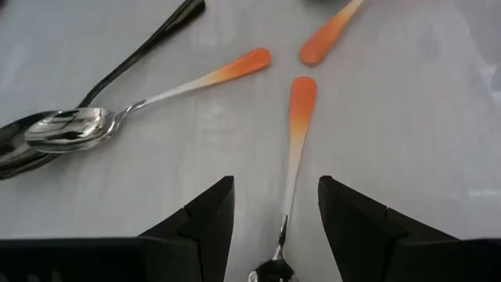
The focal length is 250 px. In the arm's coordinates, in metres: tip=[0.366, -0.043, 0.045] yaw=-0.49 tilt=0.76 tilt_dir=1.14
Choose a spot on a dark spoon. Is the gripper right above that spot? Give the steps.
Dark spoon: at (141, 51)
Where the gripper would land: (275, 203)
Error right in the image ≈ -0.099 m
Error up in the image ≈ 0.116 m
Image right, in the arm's axes = (cos(yaw), sin(yaw)) = (cos(-0.49), sin(-0.49)) = (0.882, -0.471)
Image up, in the arm's axes = (-sin(yaw), cos(yaw)) = (0.471, 0.882)
Move = error right × image right + error up × image up = -0.099 × (0.882, -0.471) + 0.116 × (0.471, 0.882) = (-0.033, 0.149) m
New position = tip + move = (0.366, -0.043) + (-0.033, 0.149) = (0.333, 0.106) m
Distance to move = √((-0.033)² + 0.149²) = 0.153 m
Lined up (within 0.02 m)? 0.153 ≥ 0.02, so no
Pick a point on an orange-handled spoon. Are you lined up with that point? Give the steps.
Orange-handled spoon: at (296, 134)
Where the gripper would land: (275, 203)
Error right in the image ≈ 0.014 m
Error up in the image ≈ 0.044 m
Image right, in the arm's axes = (cos(yaw), sin(yaw)) = (cos(-0.49), sin(-0.49)) = (0.882, -0.471)
Image up, in the arm's axes = (-sin(yaw), cos(yaw)) = (0.471, 0.882)
Move = error right × image right + error up × image up = 0.014 × (0.882, -0.471) + 0.044 × (0.471, 0.882) = (0.033, 0.032) m
New position = tip + move = (0.366, -0.043) + (0.033, 0.032) = (0.399, -0.011) m
Distance to move = √(0.033² + 0.032²) = 0.046 m
Lined up (within 0.02 m)? 0.046 ≥ 0.02, so no
